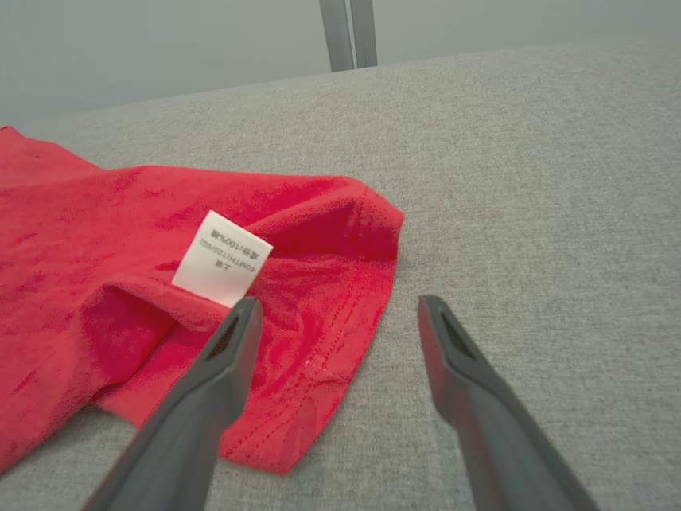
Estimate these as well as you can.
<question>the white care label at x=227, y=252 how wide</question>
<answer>26 mm</answer>
